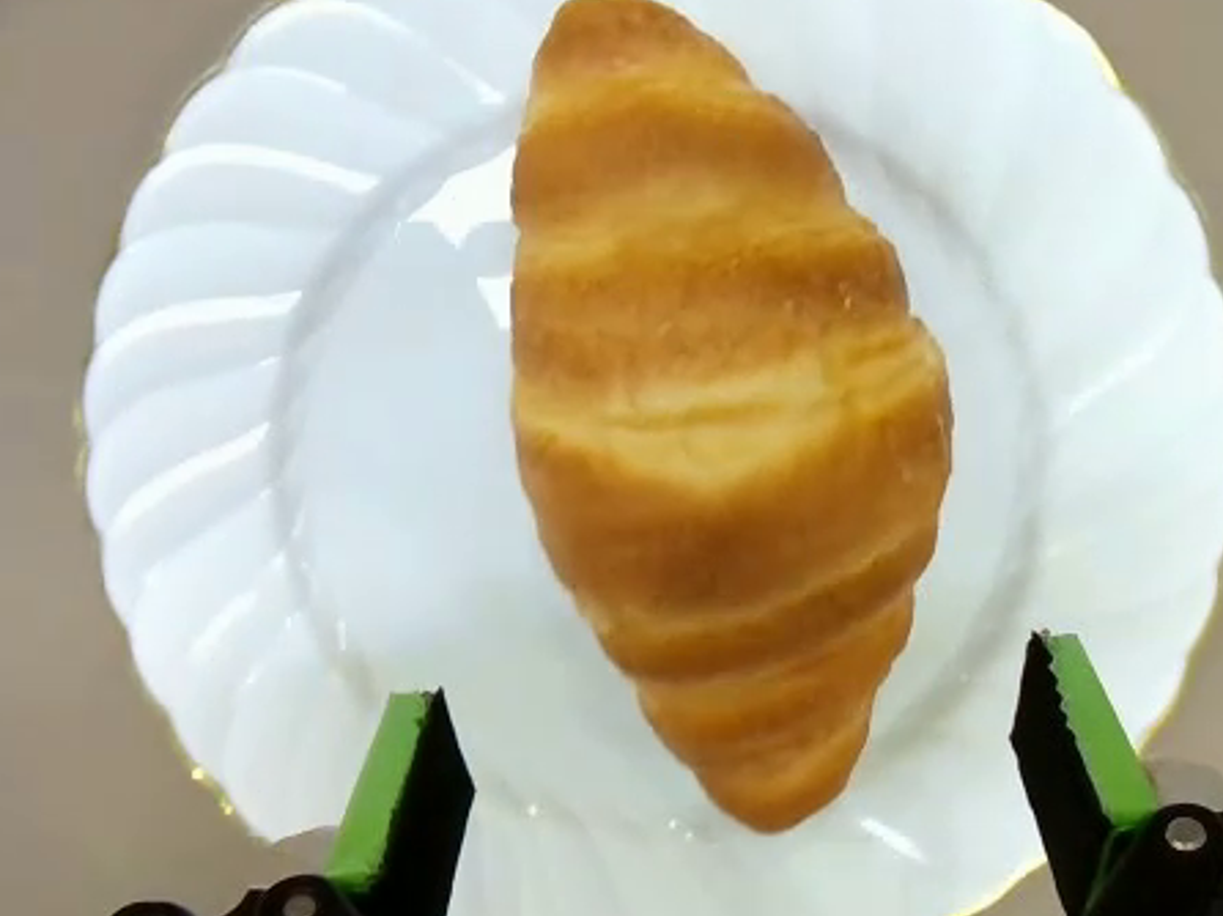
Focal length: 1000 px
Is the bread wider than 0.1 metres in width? no
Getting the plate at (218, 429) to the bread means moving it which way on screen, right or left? right
